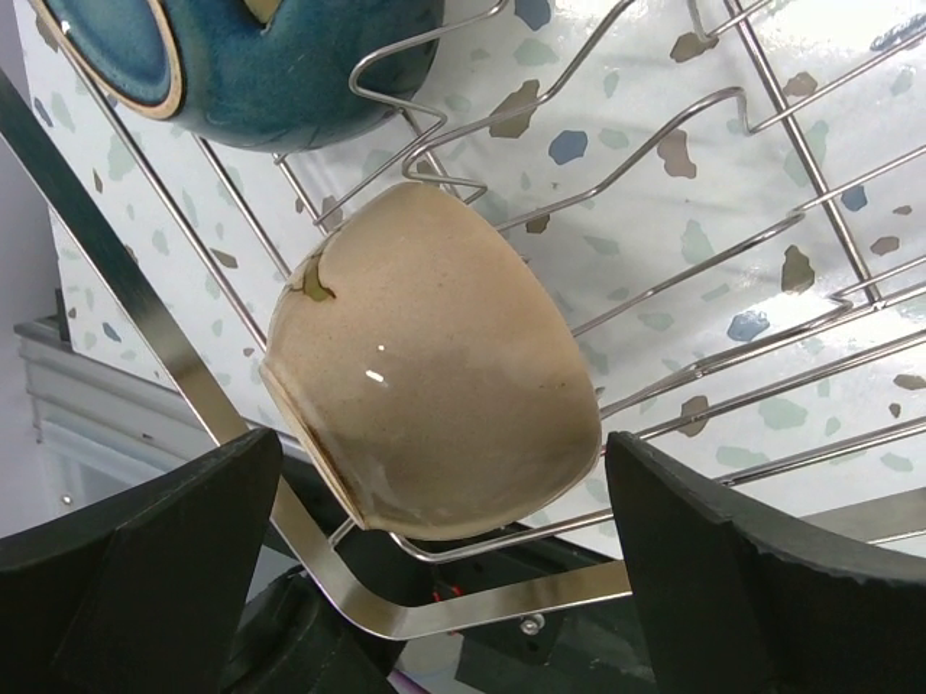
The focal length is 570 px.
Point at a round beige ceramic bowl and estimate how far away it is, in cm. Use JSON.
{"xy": [426, 372], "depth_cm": 13.4}
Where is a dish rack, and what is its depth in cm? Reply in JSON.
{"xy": [894, 516], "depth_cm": 13.2}
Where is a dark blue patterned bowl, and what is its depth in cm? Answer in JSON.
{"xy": [249, 73], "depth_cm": 14.1}
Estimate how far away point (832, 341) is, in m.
0.213
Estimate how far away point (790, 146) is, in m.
0.195
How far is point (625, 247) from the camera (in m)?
0.227
